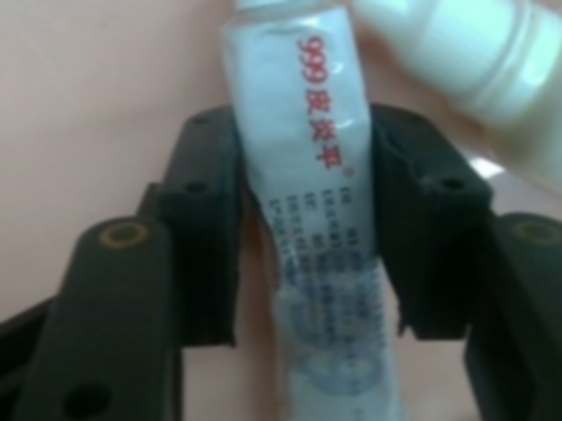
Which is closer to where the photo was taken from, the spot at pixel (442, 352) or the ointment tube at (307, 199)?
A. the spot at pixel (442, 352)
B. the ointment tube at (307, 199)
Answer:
B
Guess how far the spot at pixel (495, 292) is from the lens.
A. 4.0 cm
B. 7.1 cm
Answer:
B
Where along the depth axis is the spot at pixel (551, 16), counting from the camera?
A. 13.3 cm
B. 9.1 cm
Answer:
B
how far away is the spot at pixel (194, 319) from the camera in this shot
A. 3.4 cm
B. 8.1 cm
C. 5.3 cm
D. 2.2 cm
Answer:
B
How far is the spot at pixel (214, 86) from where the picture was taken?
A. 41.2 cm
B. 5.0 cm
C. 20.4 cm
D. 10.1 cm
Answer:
D
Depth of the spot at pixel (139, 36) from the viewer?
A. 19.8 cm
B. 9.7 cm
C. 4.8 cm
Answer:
B
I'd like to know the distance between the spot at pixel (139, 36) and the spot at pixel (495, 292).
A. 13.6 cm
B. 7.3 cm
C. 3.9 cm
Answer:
B
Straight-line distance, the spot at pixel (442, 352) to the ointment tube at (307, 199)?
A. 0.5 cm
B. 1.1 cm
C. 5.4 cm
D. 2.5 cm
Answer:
C
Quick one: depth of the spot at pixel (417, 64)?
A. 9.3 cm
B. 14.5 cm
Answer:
A
